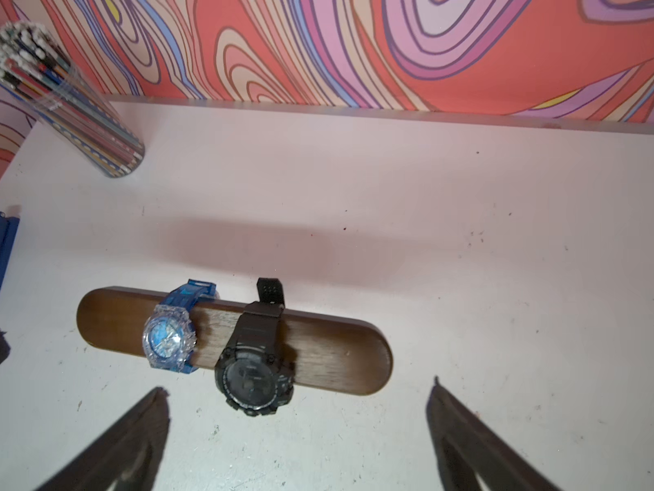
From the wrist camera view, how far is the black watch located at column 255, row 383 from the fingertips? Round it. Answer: 4 in.
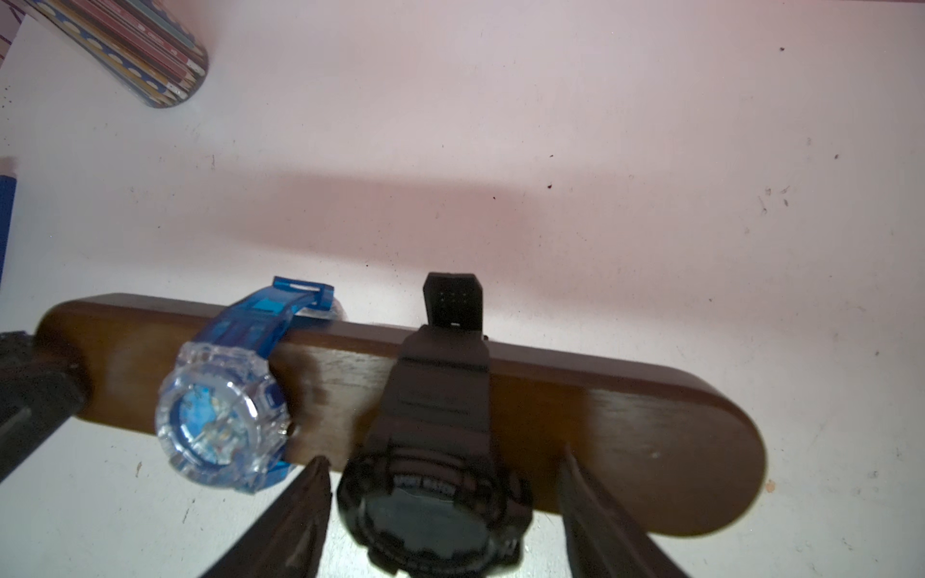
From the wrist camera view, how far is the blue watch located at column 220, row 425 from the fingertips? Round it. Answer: 3 in.
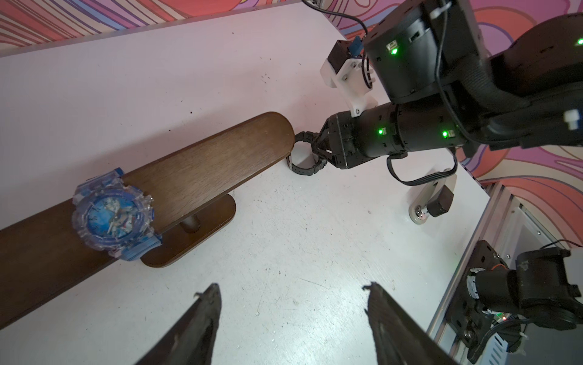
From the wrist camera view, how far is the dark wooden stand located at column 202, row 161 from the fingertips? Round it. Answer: 5 in.
